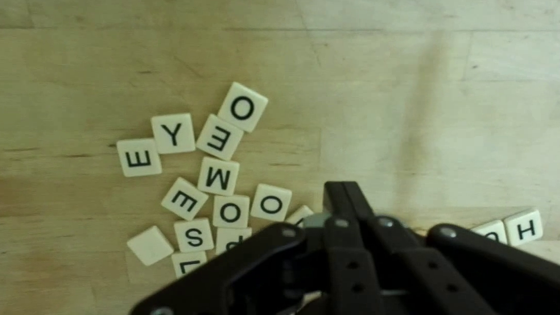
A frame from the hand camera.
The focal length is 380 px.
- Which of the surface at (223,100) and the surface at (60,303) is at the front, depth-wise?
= surface at (223,100)
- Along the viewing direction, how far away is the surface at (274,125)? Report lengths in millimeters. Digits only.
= 189
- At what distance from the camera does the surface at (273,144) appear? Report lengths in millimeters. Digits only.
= 192
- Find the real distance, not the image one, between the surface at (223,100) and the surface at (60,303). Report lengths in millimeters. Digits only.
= 155
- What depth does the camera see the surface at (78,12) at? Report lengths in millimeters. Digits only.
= 165
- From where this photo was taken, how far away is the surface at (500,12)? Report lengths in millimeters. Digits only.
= 179
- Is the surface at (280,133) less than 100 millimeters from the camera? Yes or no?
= No.
